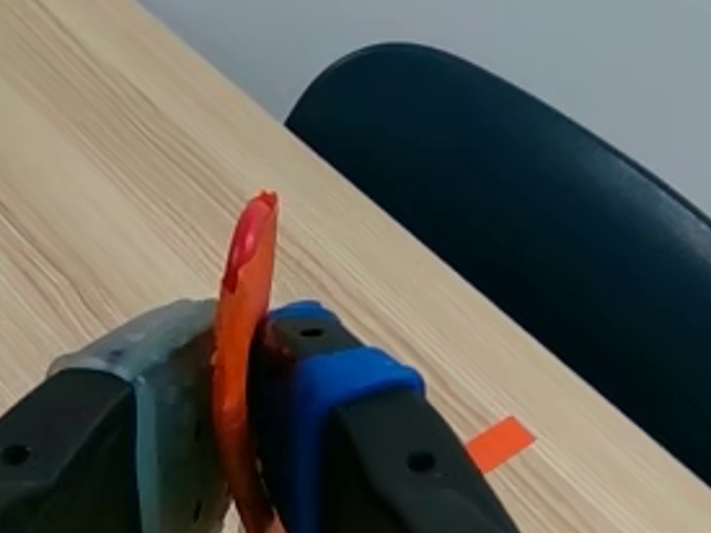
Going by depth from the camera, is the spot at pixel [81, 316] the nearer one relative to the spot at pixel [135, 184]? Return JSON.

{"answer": true}

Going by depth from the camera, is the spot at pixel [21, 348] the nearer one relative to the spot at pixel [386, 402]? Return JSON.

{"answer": false}

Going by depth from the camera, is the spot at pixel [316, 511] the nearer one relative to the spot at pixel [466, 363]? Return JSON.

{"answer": true}

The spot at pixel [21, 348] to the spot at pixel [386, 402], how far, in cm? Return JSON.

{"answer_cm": 43.7}

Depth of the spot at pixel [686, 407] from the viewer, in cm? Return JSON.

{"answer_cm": 59.5}

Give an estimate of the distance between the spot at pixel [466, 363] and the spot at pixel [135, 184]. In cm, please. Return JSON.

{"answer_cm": 22.8}

